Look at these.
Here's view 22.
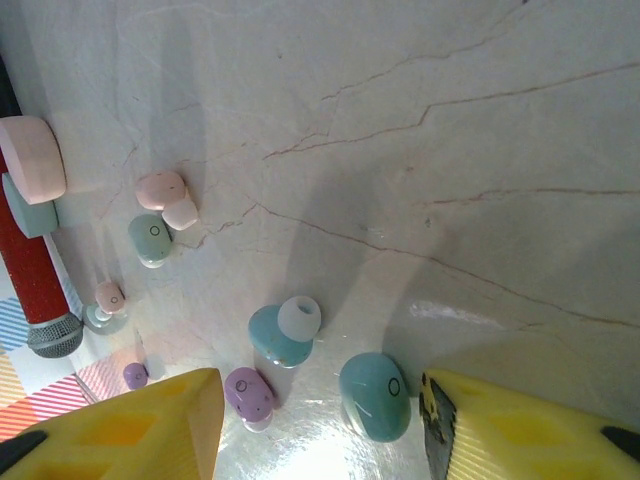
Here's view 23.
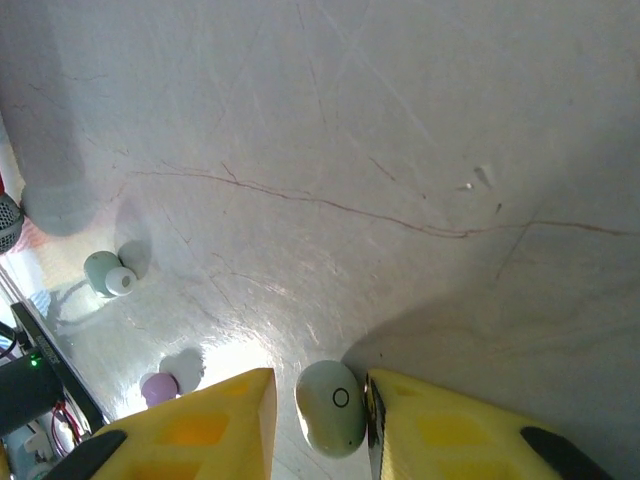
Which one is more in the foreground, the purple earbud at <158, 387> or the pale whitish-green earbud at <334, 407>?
the pale whitish-green earbud
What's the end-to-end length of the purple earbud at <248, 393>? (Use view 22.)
0.023 m
